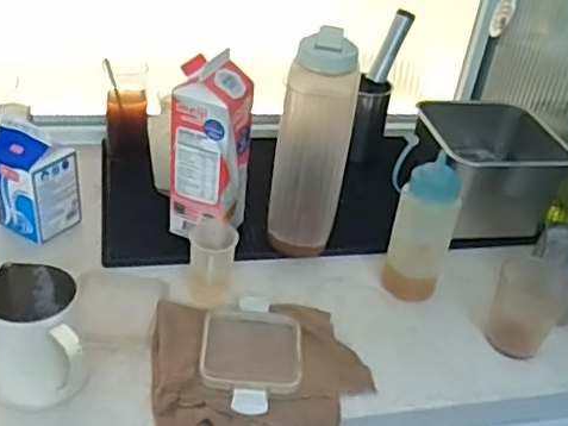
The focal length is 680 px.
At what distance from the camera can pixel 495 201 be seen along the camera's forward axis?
97.1cm

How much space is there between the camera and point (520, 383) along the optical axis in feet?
2.310

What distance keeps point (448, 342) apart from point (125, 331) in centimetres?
35.5

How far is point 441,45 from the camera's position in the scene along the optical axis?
1.391 m

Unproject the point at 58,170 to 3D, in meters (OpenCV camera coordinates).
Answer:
(-0.264, -0.050, 0.799)

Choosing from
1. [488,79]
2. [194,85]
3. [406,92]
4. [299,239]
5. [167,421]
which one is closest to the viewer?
[167,421]

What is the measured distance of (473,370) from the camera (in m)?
0.722

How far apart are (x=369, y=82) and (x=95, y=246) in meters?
0.466

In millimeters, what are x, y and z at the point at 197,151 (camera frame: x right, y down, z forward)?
(-98, -69, 770)

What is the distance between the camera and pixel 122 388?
0.667 meters

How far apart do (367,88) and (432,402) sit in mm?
496

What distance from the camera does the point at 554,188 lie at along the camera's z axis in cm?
91.2

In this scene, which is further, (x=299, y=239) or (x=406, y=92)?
(x=406, y=92)

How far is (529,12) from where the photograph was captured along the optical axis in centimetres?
97.0

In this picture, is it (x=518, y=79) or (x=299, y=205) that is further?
(x=518, y=79)

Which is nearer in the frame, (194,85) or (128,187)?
(194,85)

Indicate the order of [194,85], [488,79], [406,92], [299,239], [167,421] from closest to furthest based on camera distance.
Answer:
[167,421] → [194,85] → [299,239] → [488,79] → [406,92]

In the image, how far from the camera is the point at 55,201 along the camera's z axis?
2.668ft

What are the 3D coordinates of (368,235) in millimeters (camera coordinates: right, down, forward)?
(127, 33, 1018)

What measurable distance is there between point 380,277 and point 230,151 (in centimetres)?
24.6

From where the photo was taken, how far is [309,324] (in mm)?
740

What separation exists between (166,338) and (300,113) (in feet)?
0.909

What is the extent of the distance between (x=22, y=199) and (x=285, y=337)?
34.9 centimetres
